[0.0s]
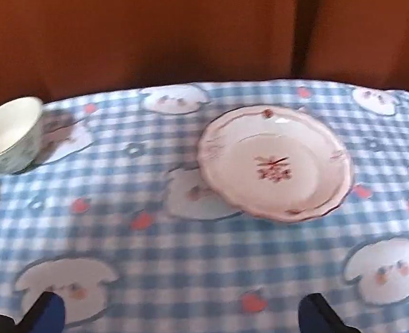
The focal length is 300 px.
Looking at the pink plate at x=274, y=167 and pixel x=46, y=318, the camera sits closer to pixel x=46, y=318.
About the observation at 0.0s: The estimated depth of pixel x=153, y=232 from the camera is 296 mm.
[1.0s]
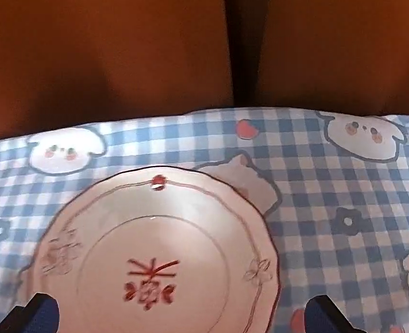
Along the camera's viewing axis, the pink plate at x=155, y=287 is 199 mm out.
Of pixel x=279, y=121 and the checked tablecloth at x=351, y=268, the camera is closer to the checked tablecloth at x=351, y=268.
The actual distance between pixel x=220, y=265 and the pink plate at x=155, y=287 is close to 51 mm.
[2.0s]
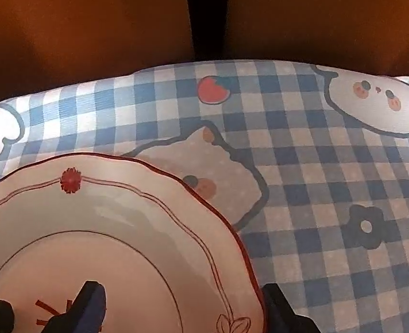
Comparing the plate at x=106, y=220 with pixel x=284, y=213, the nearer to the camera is the plate at x=106, y=220.
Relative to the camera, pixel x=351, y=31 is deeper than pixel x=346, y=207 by 47 mm.
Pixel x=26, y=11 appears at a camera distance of 160 mm.
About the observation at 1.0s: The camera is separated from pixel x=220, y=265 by 207 mm.
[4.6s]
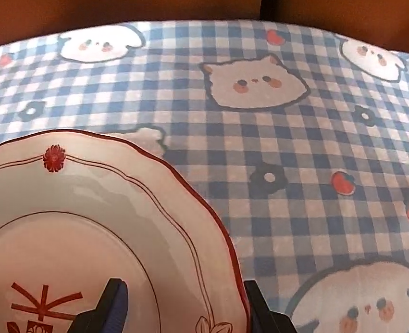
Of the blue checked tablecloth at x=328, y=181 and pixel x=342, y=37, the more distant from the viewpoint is pixel x=342, y=37.
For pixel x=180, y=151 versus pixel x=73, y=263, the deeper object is pixel x=180, y=151.
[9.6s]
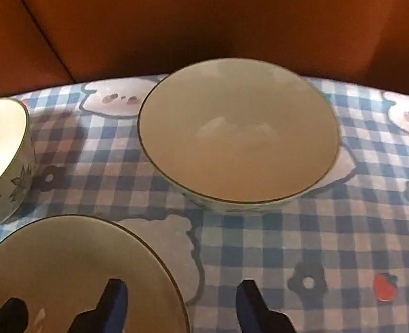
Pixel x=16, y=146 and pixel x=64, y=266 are 152 mm apart.
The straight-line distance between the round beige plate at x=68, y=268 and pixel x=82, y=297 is 16 mm.
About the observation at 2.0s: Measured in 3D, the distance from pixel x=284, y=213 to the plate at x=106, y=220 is 95 mm.
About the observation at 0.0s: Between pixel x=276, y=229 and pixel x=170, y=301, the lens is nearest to pixel x=170, y=301.
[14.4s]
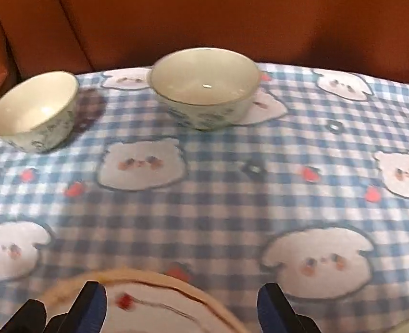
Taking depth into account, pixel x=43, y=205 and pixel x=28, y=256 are 64 mm apart.
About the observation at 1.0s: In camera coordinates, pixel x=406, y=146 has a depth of 283 mm.
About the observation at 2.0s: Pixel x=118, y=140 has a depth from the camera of 193 mm.
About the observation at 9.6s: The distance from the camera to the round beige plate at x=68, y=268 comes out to 128 mm.
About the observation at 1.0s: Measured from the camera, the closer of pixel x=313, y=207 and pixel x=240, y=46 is pixel x=313, y=207.
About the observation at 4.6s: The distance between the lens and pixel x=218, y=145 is 239 mm.
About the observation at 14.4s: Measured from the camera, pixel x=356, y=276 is 242 mm away.
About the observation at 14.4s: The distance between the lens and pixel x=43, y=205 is 297 mm.
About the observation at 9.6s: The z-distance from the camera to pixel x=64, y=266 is 128 mm.
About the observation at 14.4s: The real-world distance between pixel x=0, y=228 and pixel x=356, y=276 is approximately 385 mm.
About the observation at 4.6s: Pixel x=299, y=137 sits 250 mm from the camera.
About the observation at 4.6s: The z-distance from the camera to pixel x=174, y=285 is 105 mm.
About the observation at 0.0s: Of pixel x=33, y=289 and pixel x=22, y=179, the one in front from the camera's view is pixel x=33, y=289.
